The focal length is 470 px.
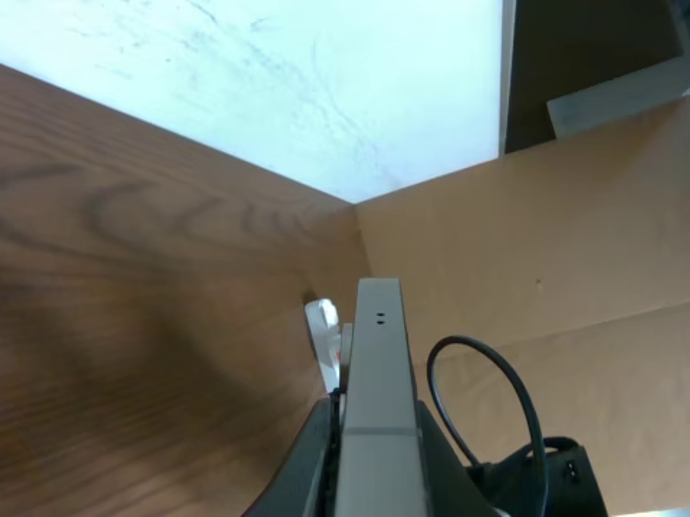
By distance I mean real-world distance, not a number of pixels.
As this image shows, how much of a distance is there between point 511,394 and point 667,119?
672 millimetres

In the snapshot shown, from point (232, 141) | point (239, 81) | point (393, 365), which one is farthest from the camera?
point (232, 141)

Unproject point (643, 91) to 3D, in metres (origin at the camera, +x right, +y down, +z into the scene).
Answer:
(0.645, -0.363, 0.951)

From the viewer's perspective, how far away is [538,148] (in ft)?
3.285

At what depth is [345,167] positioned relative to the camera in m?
0.793

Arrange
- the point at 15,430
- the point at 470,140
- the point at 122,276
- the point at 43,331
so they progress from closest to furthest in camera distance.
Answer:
1. the point at 15,430
2. the point at 43,331
3. the point at 122,276
4. the point at 470,140

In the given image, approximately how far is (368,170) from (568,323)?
552 millimetres

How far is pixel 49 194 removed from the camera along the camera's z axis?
0.350 metres

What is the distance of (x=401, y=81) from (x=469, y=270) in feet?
2.082

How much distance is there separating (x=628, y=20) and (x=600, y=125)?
0.236 m

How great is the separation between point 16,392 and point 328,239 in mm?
646

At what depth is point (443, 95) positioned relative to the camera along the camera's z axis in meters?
0.571

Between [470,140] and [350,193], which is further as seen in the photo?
[350,193]

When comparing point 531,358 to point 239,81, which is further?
point 531,358

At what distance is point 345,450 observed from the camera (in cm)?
7.2

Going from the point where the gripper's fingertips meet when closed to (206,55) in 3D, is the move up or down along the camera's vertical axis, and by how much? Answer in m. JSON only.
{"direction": "up", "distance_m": 0.196}

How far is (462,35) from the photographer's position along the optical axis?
1.436ft

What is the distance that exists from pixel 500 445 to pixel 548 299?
13.59 inches

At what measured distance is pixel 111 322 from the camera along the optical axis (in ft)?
1.211

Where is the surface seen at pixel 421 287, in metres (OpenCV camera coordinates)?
(0.182, 0.069, 1.086)

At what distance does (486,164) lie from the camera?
1.039 m

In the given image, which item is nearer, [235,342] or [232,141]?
[235,342]

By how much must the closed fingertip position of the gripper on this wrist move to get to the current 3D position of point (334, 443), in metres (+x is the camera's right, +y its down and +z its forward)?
(-0.009, -0.004, -0.018)

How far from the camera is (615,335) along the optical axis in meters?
0.944

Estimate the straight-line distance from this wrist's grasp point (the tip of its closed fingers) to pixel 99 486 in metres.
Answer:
0.305

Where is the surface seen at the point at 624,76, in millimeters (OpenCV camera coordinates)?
(610, -398, 963)

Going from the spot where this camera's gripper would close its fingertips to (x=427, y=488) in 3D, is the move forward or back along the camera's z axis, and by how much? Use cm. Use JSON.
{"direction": "back", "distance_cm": 3.5}
